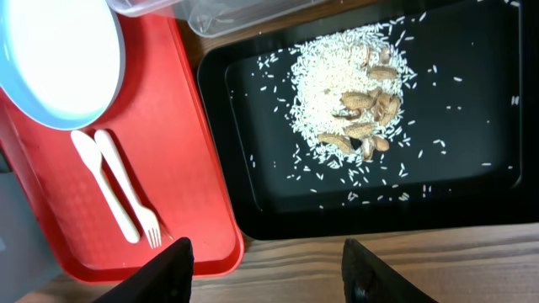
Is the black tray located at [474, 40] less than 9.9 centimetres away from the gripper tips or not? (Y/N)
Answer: N.
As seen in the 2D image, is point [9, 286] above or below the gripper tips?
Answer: Below.
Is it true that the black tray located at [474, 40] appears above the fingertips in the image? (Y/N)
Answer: Y.
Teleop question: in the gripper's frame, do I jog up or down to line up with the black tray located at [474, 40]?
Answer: Up.
